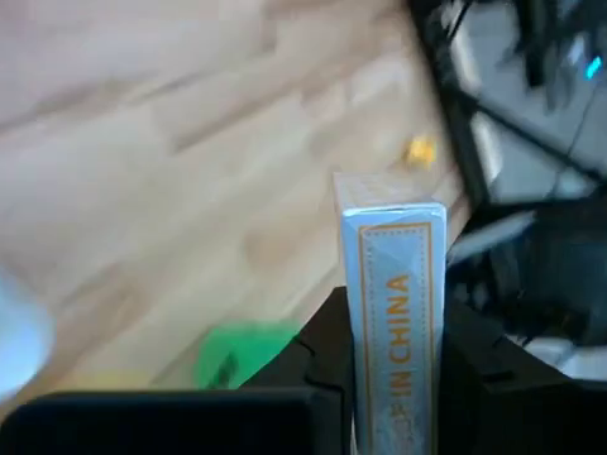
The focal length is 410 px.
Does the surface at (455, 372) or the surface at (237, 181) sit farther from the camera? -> surface at (237, 181)
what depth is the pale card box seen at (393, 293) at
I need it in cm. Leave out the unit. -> 7
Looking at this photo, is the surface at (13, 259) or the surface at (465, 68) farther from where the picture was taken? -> surface at (465, 68)
